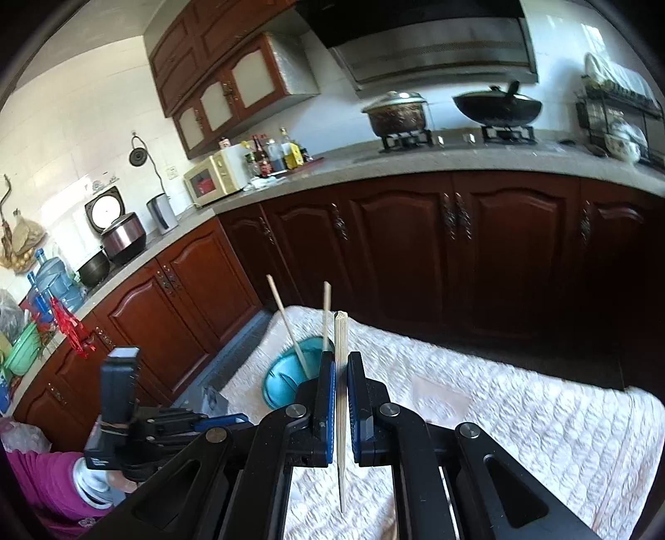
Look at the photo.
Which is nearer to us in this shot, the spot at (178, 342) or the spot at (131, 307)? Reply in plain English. The spot at (131, 307), I think.
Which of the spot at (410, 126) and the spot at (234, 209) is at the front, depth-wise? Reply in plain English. The spot at (410, 126) is closer to the camera.
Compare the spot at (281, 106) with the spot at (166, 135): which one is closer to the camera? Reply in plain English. The spot at (281, 106) is nearer the lens.
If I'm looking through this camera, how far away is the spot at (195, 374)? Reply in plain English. Around 50 in.
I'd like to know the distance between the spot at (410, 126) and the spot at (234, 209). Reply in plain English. My estimate is 35 in.
